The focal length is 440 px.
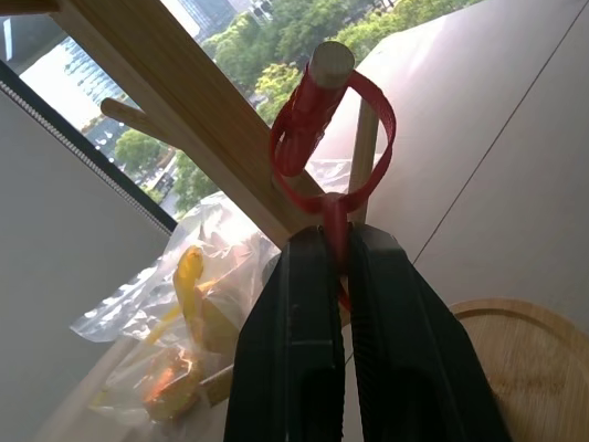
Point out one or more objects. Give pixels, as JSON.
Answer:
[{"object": "red keychain", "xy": [327, 134]}]

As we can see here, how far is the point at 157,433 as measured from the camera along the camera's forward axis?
15.06 inches

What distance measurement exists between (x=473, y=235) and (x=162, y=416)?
1.004 feet

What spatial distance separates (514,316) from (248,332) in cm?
19.6

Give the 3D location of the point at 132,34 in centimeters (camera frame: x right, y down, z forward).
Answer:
(-5.2, -5.9, 13.6)

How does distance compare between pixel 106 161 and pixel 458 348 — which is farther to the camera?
pixel 106 161

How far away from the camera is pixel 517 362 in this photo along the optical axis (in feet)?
0.669

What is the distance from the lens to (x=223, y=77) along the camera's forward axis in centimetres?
14.6

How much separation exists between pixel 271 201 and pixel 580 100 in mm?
286

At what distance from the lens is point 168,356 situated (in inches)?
15.81

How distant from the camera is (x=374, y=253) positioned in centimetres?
8.0

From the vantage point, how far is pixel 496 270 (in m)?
0.261

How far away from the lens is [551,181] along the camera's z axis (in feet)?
0.922

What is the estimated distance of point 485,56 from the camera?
470 mm

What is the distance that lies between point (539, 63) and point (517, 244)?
216 millimetres

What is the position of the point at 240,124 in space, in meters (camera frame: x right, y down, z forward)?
(-0.019, -0.034, 0.150)

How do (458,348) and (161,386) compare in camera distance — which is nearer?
(458,348)
